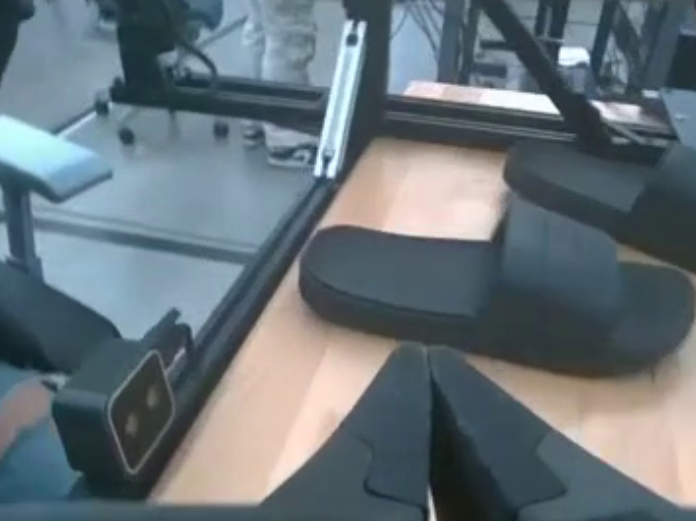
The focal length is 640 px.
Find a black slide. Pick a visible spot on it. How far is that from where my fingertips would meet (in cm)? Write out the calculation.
Where the fingertips would meet: pixel (423, 389), depth ≈ 10.9 cm
Black slide: pixel (681, 211), depth ≈ 44.0 cm
Ahead = object depth − fingertip depth = 44.0 − 10.9 = 33.1 cm
Right of the fingertips ≈ 21.1 cm
Down from the fingertips ≈ -6.7 cm
Straight-line distance = √(ahead² + right² + down²) = √(33.1² + 21.1² + (-6.7)²) = 39.8 cm
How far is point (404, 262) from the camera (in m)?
0.397
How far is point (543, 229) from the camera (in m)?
0.370
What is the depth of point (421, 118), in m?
0.632
